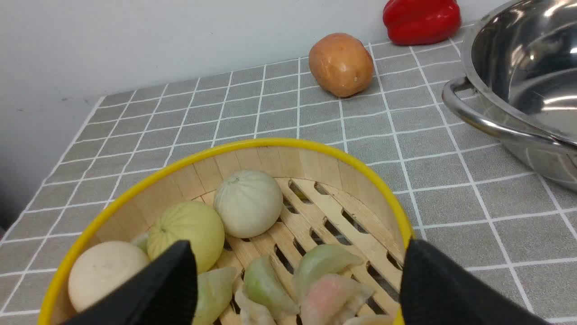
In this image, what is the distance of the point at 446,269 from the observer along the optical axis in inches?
3.75

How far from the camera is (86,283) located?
0.247 meters

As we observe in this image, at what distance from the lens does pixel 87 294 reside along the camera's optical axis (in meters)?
0.245

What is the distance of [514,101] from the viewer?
37.6 cm

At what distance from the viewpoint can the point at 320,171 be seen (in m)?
0.324

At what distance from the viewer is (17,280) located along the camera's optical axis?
13.53 inches

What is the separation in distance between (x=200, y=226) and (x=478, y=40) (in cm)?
28.4

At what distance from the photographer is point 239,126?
45.9 centimetres

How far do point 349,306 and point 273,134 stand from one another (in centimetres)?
23.4

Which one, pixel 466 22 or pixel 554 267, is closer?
pixel 554 267

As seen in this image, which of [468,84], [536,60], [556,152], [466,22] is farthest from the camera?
[466,22]

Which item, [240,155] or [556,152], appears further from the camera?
[240,155]

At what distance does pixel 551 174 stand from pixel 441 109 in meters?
0.143

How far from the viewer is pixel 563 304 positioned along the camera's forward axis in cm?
23.6

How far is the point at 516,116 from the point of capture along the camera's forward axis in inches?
10.29

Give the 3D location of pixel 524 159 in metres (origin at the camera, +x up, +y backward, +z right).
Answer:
(0.006, -0.295, 0.169)

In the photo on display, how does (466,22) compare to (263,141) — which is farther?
(466,22)

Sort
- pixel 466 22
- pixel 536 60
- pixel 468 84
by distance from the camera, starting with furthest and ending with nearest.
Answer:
pixel 466 22 > pixel 536 60 > pixel 468 84

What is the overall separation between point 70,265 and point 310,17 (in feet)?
1.331

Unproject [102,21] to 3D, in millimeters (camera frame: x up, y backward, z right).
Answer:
(190, -533, -244)

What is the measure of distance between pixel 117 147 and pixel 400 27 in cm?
36.8

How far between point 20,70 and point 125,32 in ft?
0.570

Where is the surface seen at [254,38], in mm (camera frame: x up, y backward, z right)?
(174, -550, -47)
